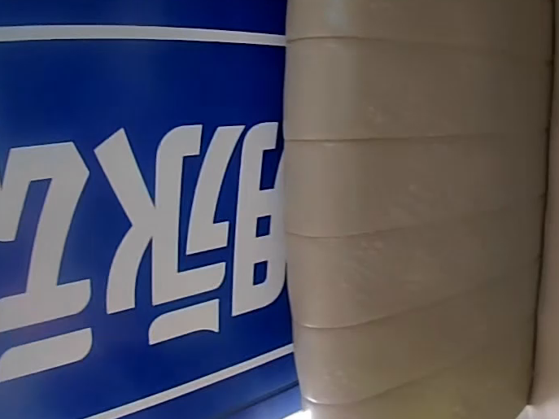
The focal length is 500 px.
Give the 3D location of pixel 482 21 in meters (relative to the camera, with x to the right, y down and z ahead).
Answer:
(0.244, -0.241, 0.560)

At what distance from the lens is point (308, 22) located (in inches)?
22.88

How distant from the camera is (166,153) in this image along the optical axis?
59.5 centimetres

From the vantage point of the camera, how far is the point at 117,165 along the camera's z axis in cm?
55.8

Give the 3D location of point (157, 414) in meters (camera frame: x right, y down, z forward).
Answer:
(-0.188, 0.269, 0.634)

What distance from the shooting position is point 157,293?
2.027ft

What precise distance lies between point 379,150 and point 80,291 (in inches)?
15.78

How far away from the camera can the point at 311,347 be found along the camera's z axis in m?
0.657

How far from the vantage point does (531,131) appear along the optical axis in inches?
28.00

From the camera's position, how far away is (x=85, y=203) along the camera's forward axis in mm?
547

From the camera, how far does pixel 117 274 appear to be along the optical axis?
0.583 meters

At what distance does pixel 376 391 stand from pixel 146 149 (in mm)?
438

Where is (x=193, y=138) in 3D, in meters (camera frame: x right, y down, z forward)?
(-0.110, -0.084, 0.610)

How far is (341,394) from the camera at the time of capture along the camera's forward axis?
655mm
